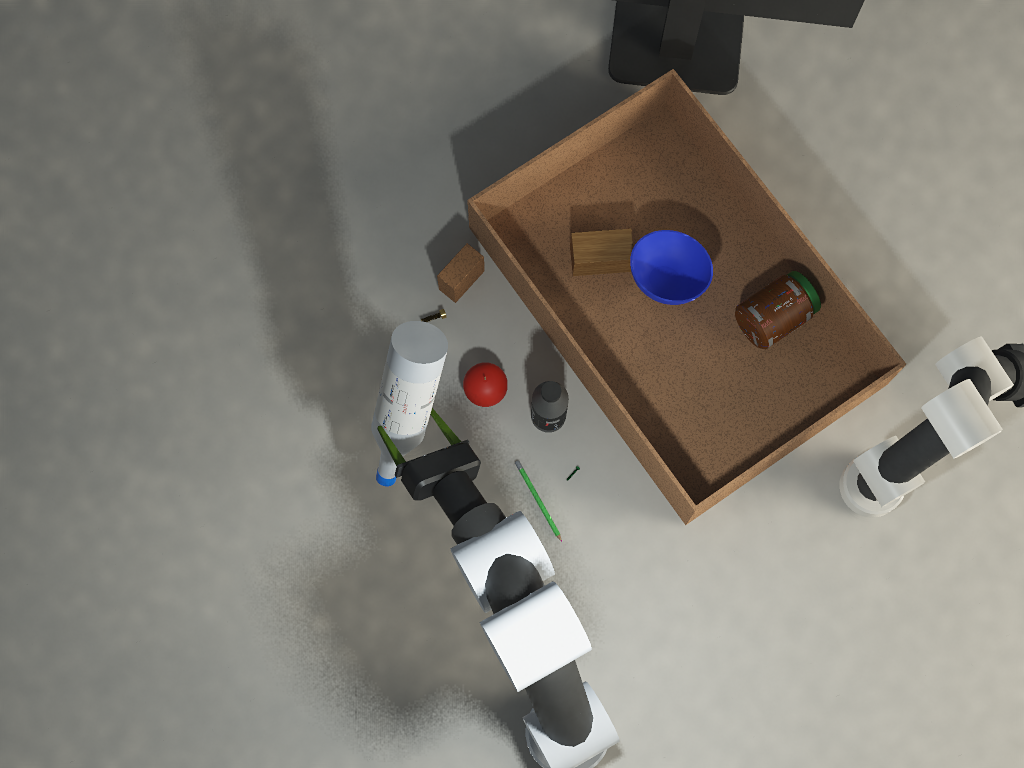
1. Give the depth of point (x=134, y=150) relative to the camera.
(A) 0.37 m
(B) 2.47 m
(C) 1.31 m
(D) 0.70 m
B
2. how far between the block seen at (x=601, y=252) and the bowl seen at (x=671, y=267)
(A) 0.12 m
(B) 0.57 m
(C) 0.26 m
A
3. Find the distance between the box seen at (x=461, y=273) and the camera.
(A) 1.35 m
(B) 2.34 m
B
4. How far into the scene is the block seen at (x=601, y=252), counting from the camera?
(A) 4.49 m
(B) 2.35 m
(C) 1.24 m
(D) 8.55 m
B
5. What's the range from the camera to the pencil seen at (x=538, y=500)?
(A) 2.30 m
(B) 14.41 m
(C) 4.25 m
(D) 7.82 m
A
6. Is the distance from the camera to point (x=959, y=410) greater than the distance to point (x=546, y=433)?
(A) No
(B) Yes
A
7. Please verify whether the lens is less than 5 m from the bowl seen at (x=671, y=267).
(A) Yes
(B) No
A
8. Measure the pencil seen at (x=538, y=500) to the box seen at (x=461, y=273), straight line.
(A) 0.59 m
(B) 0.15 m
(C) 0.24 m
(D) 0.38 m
D
